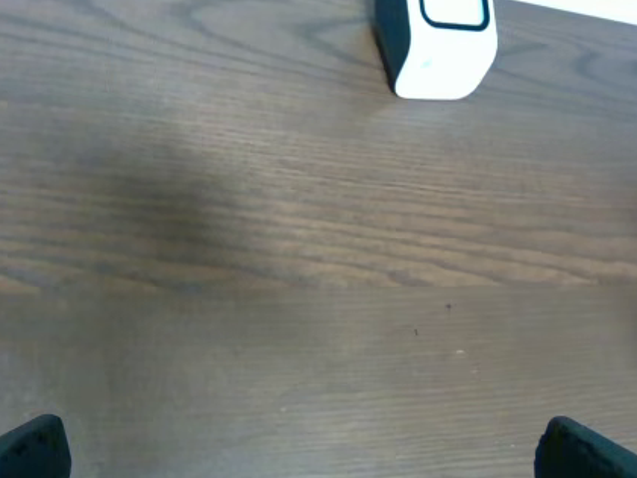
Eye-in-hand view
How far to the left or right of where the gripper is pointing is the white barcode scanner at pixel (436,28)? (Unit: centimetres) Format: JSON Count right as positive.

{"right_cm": 11.0}

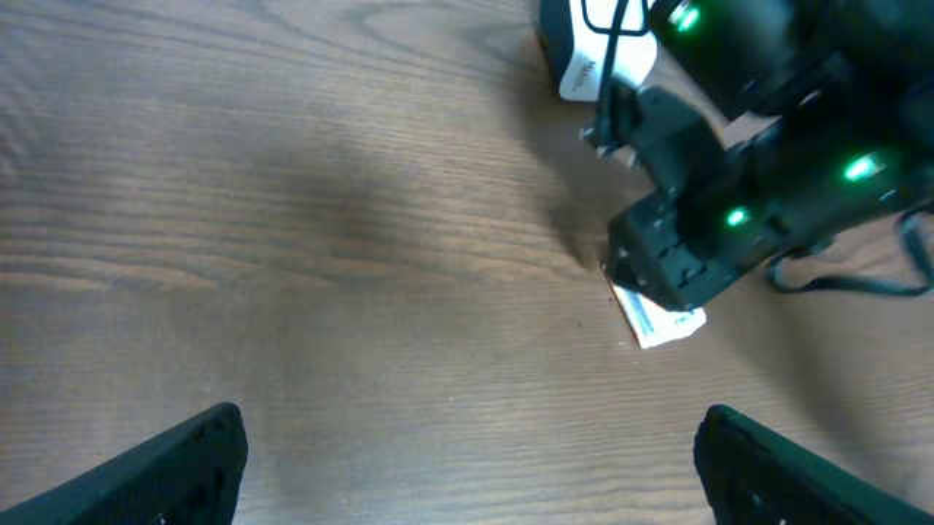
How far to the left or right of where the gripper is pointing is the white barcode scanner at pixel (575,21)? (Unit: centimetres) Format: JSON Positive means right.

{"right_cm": 8.8}

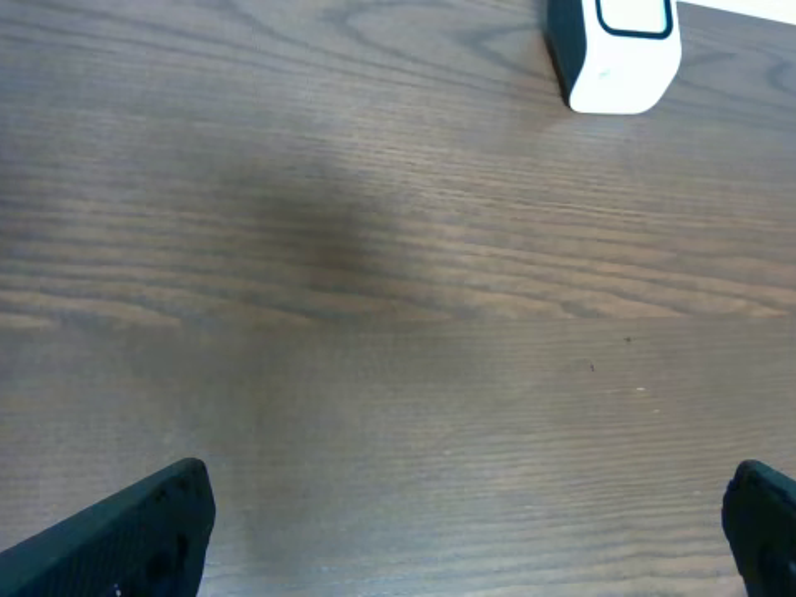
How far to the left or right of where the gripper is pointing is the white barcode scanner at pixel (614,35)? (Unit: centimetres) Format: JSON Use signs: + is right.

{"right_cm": 11.0}

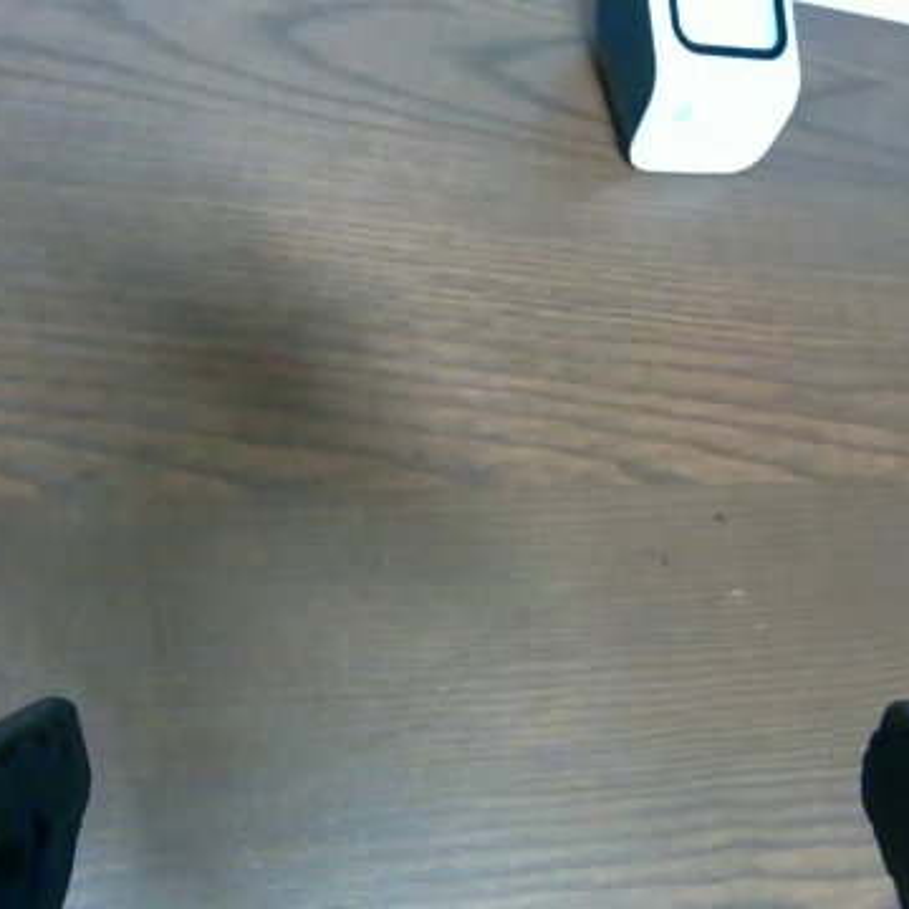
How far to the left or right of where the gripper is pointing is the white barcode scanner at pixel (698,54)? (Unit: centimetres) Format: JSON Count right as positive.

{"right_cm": 11.0}

